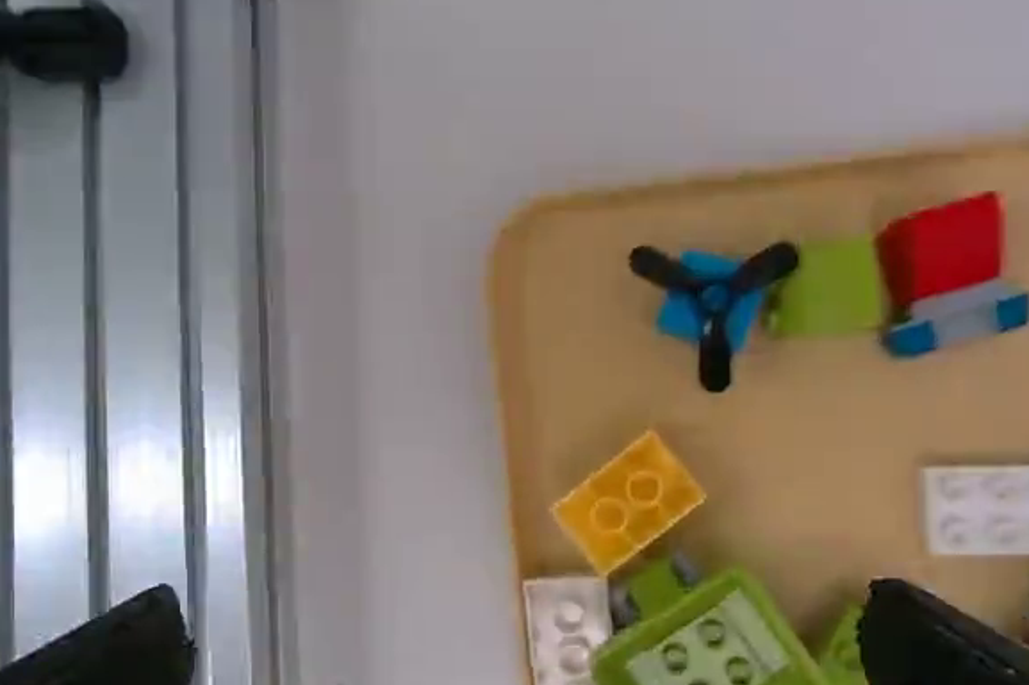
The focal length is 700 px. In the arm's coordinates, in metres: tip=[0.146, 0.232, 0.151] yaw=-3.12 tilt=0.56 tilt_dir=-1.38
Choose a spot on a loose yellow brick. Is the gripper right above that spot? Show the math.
Loose yellow brick: at (632, 502)
Where the gripper would land: (574, 499)
Gap right in the image: about 0.023 m
Gap up in the image: about 0.000 m
Image right, in the arm's axes = (cos(yaw), sin(yaw)) = (cos(-3.12), sin(-3.12)) = (-1.000, -0.022)
Image up, in the arm's axes = (-sin(yaw), cos(yaw)) = (0.022, -1.000)
Move = gap right * image right + gap up * image up = 0.023 * (-1.000, -0.022) + 0.000 * (0.022, -1.000) = (-0.023, -0.001) m
Target = tip + move = (0.146, 0.232) + (-0.023, -0.001) = (0.123, 0.231) m
Length of the move = sqrt((-0.023)^2 + (-0.001)^2) = 0.023 m
Lined up (within 0.02 m)? 0.023 >= 0.02, so no
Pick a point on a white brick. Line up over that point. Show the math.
White brick: at (571, 657)
Where the gripper would land: (574, 499)
Gap right in the image: about -0.001 m
Gap up in the image: about -0.062 m
Image right, in the arm's axes = (cos(yaw), sin(yaw)) = (cos(-3.12), sin(-3.12)) = (-1.000, -0.022)
Image up, in the arm's axes = (-sin(yaw), cos(yaw)) = (0.022, -1.000)
Move = gap right * image right + gap up * image up = -0.001 * (-1.000, -0.022) + (-0.062) * (0.022, -1.000) = (0.000, 0.062) m
Target = tip + move = (0.146, 0.232) + (0.000, 0.062) = (0.146, 0.294) m
Length of the move = sqrt(0.000^2 + 0.062^2) = 0.062 m
Lined up before moving (within 0.02 m)? 0.062 >= 0.02, so no
